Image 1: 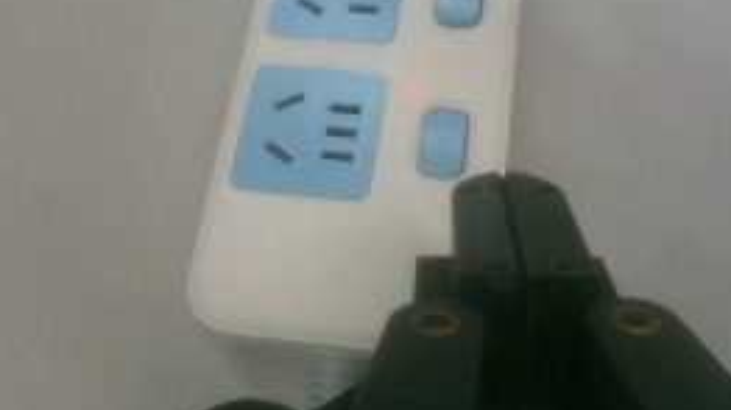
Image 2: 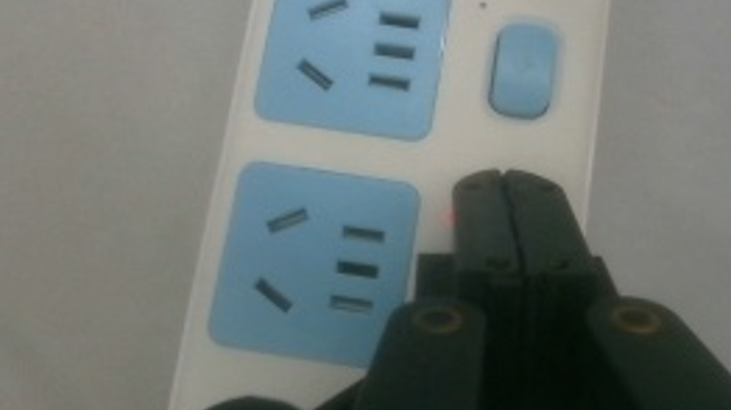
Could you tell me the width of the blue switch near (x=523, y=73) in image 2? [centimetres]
1.2 centimeters

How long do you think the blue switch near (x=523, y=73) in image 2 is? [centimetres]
1.9 centimeters

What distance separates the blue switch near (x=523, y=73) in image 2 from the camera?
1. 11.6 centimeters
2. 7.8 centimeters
1. 11.6 centimeters

